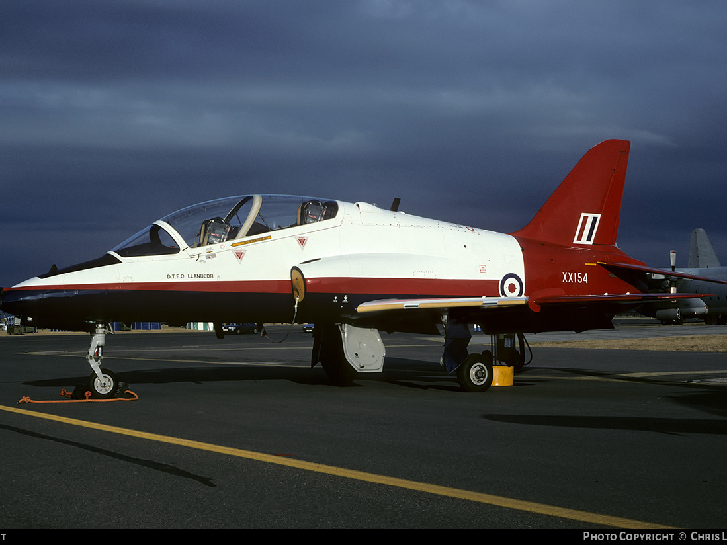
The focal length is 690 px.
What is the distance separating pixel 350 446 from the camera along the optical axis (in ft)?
23.3

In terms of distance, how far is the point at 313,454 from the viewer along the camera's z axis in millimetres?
6673

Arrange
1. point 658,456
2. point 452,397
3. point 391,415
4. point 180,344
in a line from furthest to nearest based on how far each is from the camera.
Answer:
1. point 180,344
2. point 452,397
3. point 391,415
4. point 658,456

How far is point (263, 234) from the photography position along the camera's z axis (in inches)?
486

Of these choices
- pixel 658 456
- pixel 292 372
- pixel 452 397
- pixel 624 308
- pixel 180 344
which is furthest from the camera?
pixel 180 344

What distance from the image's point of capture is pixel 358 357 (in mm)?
13174

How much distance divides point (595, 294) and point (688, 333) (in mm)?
28715

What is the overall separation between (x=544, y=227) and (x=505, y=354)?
10.3ft

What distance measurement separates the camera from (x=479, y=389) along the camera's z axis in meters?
13.0

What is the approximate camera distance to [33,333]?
72.7m

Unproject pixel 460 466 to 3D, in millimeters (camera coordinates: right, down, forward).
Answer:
(860, 1720, 6104)

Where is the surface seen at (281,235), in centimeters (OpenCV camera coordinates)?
(-150, -67, 1249)

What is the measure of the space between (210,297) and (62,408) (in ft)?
9.80

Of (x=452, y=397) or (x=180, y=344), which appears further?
(x=180, y=344)

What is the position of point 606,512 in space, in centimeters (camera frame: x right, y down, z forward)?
(163, 161, 466)

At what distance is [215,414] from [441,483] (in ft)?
15.8

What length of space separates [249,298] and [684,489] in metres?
8.26

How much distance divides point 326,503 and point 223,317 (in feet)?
25.4

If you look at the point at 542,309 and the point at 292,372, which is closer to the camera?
the point at 542,309

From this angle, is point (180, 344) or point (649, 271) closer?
point (649, 271)

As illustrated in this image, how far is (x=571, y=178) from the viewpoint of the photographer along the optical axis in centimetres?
1674

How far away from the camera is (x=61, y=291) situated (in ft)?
34.7

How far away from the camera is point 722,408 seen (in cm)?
1009
